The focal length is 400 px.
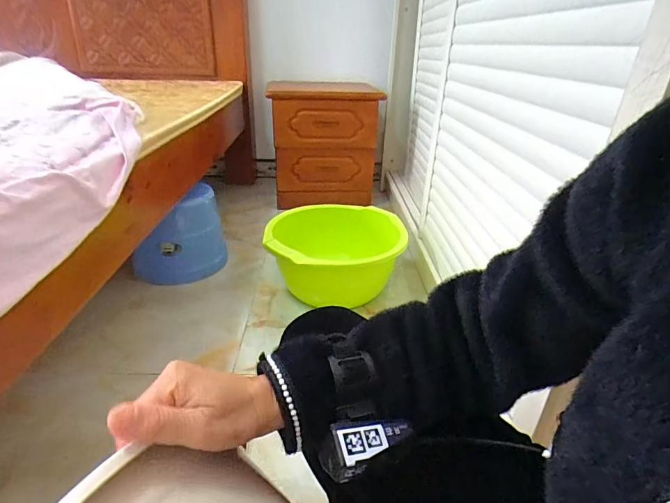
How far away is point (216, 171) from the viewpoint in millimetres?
2080

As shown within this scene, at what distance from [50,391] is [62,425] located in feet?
0.257

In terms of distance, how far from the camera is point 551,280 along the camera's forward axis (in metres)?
0.262

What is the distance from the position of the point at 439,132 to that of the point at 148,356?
0.973 metres

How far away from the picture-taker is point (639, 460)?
17.5 cm

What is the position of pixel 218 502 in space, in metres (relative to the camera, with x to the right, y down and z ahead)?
(-0.075, 0.161, 0.257)

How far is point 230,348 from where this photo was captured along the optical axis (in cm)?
97.7

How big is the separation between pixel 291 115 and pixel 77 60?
132.1cm

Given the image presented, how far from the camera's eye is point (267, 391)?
0.960 ft

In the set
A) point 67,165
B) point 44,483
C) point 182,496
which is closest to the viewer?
point 182,496

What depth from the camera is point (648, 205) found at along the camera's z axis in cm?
19.5

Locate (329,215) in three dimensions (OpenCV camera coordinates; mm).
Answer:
(-17, -116, 1303)

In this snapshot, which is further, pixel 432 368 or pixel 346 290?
pixel 346 290

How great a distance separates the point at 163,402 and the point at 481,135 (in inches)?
40.41

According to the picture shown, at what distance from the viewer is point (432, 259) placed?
131.0cm

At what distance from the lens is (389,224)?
1.313 metres

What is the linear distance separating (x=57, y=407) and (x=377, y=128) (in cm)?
147.6

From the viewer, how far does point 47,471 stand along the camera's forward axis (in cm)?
72.2

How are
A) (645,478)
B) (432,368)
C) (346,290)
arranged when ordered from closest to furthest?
(645,478)
(432,368)
(346,290)

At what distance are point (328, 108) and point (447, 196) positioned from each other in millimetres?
721

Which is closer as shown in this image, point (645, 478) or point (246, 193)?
point (645, 478)

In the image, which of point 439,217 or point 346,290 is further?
point 439,217

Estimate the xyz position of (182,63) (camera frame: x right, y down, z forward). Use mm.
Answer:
(-777, -954, 2040)
